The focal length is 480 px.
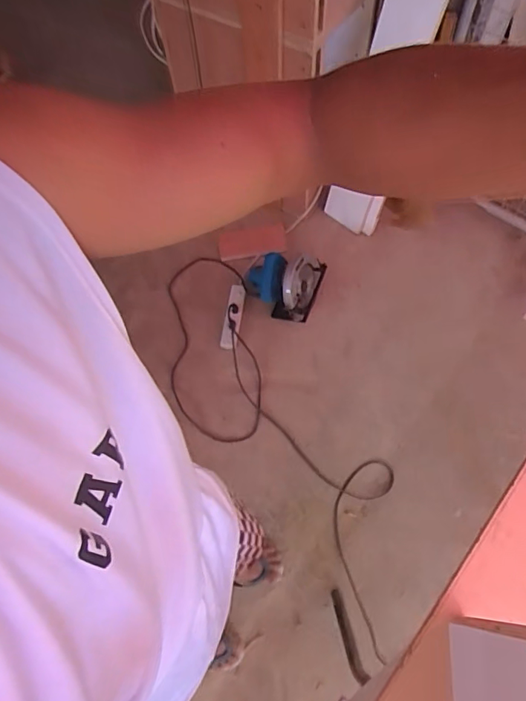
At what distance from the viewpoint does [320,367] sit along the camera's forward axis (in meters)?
1.681

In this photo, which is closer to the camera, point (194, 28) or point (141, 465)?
point (141, 465)

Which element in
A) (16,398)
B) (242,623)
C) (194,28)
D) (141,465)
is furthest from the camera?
(194,28)

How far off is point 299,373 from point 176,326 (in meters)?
0.468

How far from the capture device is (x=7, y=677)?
0.226 m

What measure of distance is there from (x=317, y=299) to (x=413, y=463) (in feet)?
2.136

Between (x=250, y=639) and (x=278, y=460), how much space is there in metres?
0.501

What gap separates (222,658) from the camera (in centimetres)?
130.5

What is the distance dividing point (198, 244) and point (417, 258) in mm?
813

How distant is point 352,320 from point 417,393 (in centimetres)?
34.0

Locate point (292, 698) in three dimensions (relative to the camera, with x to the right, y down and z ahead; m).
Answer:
(0.079, 0.943, 1.299)

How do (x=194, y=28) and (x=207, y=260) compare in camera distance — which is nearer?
(x=194, y=28)

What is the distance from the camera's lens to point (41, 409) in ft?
0.777

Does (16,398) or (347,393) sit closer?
(16,398)

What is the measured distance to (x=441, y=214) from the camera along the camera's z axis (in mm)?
1799

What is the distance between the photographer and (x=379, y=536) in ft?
4.775

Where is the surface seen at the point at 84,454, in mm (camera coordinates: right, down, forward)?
(-98, 57, 264)

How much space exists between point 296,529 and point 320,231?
1.046 meters

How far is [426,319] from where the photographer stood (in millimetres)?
1732

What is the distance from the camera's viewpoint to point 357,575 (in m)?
1.412

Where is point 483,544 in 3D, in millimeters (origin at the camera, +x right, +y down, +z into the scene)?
(294, 259, 639)

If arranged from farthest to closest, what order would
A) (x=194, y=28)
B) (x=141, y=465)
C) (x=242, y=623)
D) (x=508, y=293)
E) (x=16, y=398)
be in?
(x=508, y=293) → (x=194, y=28) → (x=242, y=623) → (x=141, y=465) → (x=16, y=398)

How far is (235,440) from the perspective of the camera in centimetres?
151.1
